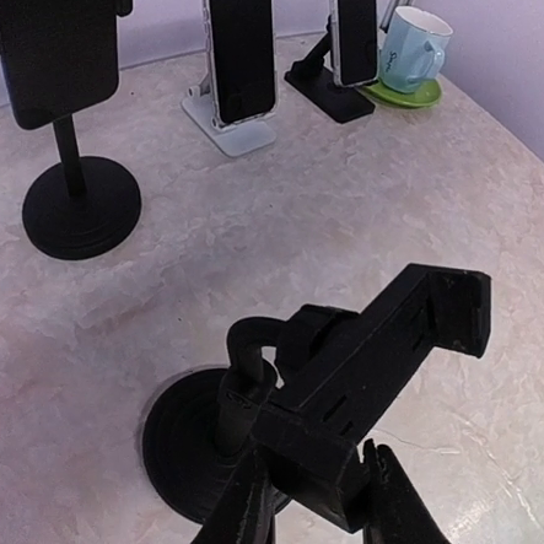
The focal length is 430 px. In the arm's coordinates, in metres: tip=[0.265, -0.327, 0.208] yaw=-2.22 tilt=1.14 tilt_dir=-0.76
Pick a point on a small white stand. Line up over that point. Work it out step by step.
Small white stand: at (235, 139)
Spot straight below the gripper: (317, 464)
Gap right in the image ≈ -0.037 m
Gap up in the image ≈ 0.351 m
Image right, in the arm's axes = (cos(yaw), sin(yaw)) = (cos(-2.22), sin(-2.22)) = (-0.605, -0.797)
Image up, in the arm's axes = (-sin(yaw), cos(yaw)) = (0.797, -0.605)
Move = gap right × image right + gap up × image up = -0.037 × (-0.605, -0.797) + 0.351 × (0.797, -0.605) = (0.302, -0.183) m
Goal = tip + move = (0.265, -0.327) + (0.302, -0.183) = (0.567, -0.510) m
Length of the move = √(0.302² + (-0.183)²) = 0.353 m
Lined up before the move (within 0.02 m)? 0.353 ≥ 0.02, so no
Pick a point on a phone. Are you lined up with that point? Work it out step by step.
Phone: at (238, 0)
Spot straight below the gripper: (317, 464)
Gap right in the image ≈ -0.056 m
Gap up in the image ≈ 0.380 m
Image right, in the arm's axes = (cos(yaw), sin(yaw)) = (cos(-2.22), sin(-2.22)) = (-0.605, -0.797)
Image up, in the arm's axes = (-sin(yaw), cos(yaw)) = (0.797, -0.605)
Move = gap right × image right + gap up × image up = -0.056 × (-0.605, -0.797) + 0.380 × (0.797, -0.605) = (0.337, -0.185) m
Goal = tip + move = (0.265, -0.327) + (0.337, -0.185) = (0.602, -0.512) m
Length of the move = √(0.337² + (-0.185)²) = 0.384 m
Lined up (within 0.02 m)? 0.384 ≥ 0.02, so no
